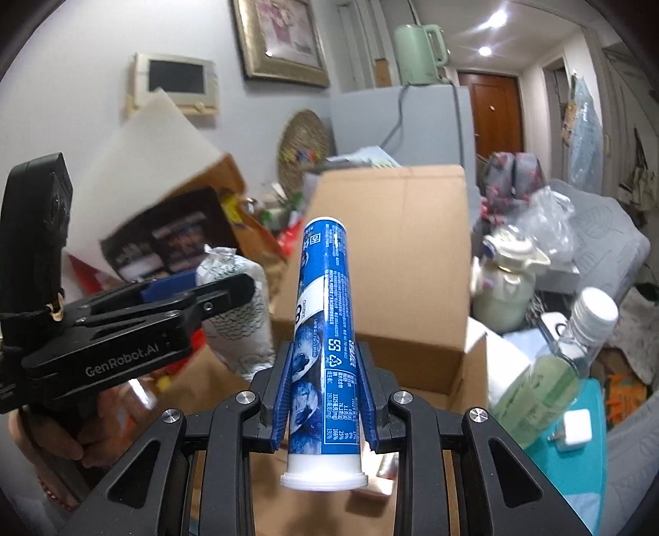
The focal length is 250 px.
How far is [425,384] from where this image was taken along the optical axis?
0.27m

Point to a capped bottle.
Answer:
(577, 342)

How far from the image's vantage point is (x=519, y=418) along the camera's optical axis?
0.514ft

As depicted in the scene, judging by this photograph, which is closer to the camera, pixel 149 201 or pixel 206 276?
pixel 206 276

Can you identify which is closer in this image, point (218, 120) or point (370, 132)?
point (218, 120)

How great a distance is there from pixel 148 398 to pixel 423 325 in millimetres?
332

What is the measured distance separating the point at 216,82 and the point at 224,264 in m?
0.56

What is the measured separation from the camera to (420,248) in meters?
0.27

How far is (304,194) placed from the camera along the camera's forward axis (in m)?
0.51

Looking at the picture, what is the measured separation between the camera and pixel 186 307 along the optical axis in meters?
0.10

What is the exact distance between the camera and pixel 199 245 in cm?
29.4

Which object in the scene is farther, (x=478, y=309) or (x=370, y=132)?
(x=370, y=132)

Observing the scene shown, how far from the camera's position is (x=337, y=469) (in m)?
0.07

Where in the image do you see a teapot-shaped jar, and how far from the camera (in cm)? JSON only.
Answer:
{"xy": [507, 280], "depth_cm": 27.4}

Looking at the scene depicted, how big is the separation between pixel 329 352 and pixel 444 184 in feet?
0.99

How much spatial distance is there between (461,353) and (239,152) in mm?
647

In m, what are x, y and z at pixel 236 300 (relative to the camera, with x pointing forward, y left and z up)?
(0.137, 0.050, -0.011)

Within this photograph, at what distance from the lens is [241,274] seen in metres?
0.14

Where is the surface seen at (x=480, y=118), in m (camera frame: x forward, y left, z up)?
(2.436, -2.145, 2.234)
